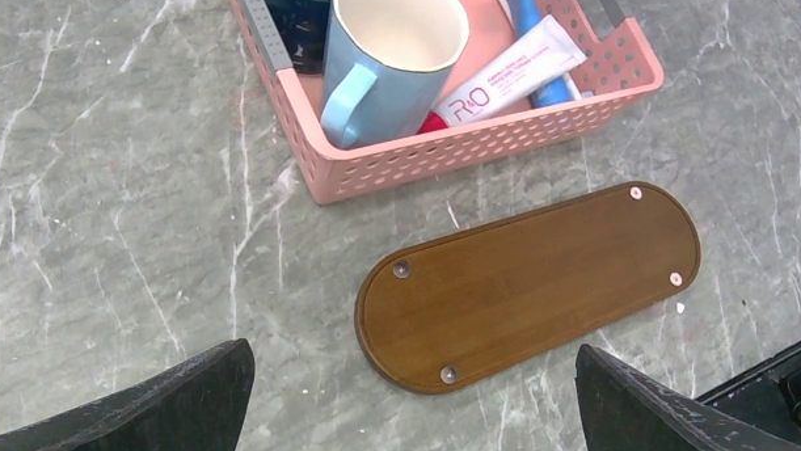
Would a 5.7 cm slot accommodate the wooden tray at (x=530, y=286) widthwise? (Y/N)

N

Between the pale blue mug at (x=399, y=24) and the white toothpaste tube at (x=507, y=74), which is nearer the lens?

The pale blue mug

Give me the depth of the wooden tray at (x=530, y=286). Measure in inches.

16.2 in

